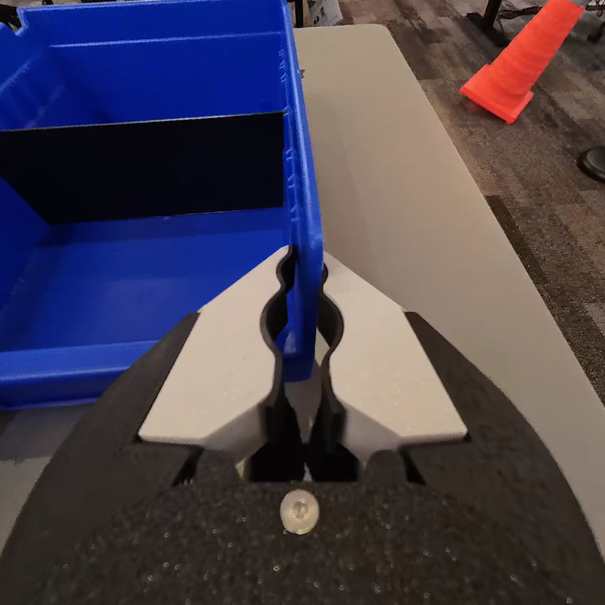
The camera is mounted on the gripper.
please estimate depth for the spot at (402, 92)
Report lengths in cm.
35.9 centimetres
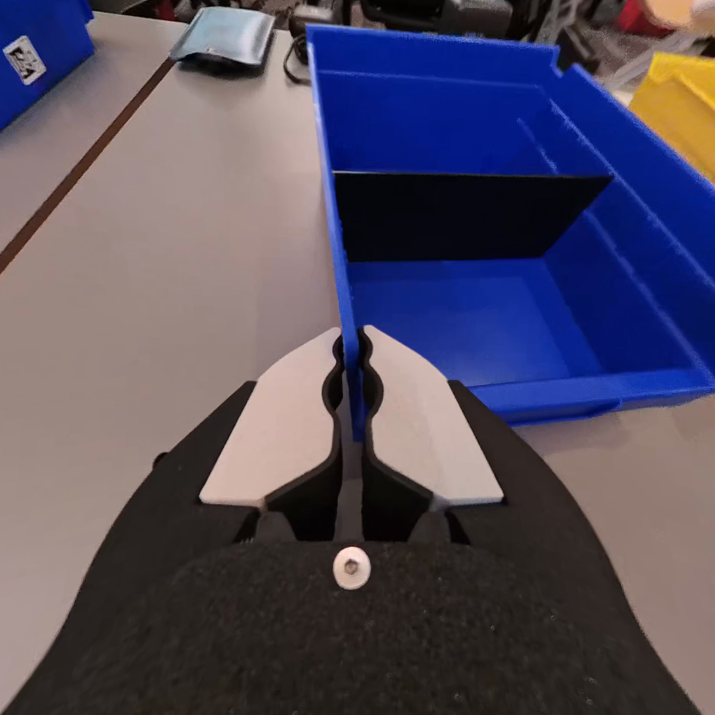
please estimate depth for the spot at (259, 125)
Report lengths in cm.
34.6 centimetres
